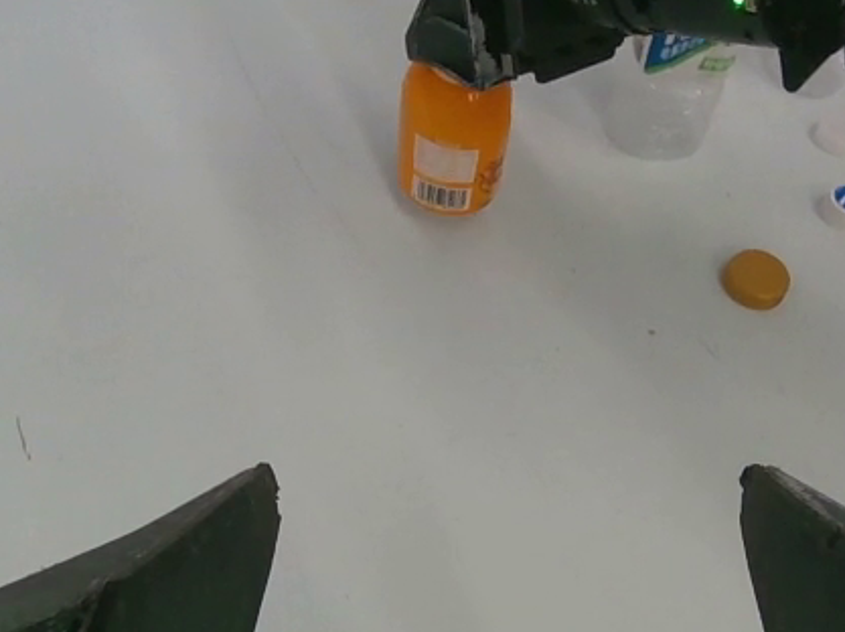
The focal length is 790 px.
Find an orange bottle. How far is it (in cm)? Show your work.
Position in the image: (454, 126)
Opposite edges: (400, 133), (504, 153)
Size in the image = sqrt((504 - 400)^2 + (153 - 133)^2) = 106 px
Physical size ≈ 5.9 cm
Distance from the camera = focal length * physical size / size in the image = 790 * 5.9 / 106 = 44.0 cm
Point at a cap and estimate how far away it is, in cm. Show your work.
Position in the image: (756, 276)
Opposite edges: (733, 257), (779, 303)
Size in the image = sqrt((779 - 733)^2 + (303 - 257)^2) = 65 px
Physical size ≈ 4.0 cm
Distance from the camera = focal length * physical size / size in the image = 790 * 4.0 / 65 = 48.6 cm
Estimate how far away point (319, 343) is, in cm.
43.9
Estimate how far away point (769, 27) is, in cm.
26.0
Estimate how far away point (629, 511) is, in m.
0.411
